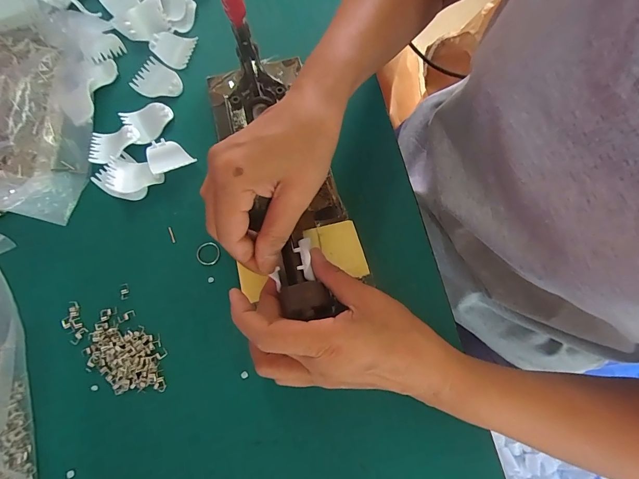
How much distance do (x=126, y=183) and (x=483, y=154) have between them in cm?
30.2

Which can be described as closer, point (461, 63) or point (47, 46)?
point (47, 46)

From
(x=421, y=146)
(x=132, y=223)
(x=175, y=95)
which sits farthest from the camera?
(x=421, y=146)

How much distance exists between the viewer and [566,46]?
0.624 feet

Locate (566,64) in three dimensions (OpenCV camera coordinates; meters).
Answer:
(0.137, -0.097, 0.192)

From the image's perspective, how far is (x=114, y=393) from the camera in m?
0.281

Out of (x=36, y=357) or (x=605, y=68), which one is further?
(x=36, y=357)

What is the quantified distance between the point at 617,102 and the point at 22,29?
52.5cm

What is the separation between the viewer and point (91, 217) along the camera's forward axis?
318 mm

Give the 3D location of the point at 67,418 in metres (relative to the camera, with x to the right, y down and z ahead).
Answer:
(-0.201, 0.143, 0.278)

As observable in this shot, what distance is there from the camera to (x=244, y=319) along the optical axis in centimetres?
22.9

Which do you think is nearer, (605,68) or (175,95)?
(605,68)

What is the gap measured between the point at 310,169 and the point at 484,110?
0.421 ft

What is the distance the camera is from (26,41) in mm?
361

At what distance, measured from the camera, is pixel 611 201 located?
0.192 m

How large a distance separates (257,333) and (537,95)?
0.225 metres

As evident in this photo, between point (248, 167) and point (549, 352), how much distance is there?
1.122ft

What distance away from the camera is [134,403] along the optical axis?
281 mm

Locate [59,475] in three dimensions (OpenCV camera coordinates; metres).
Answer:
(-0.199, 0.180, 0.266)

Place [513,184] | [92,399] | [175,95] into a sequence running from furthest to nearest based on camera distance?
[175,95] → [92,399] → [513,184]

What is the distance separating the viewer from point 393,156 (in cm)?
33.3

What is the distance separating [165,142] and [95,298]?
0.155 m

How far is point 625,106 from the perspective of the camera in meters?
0.172
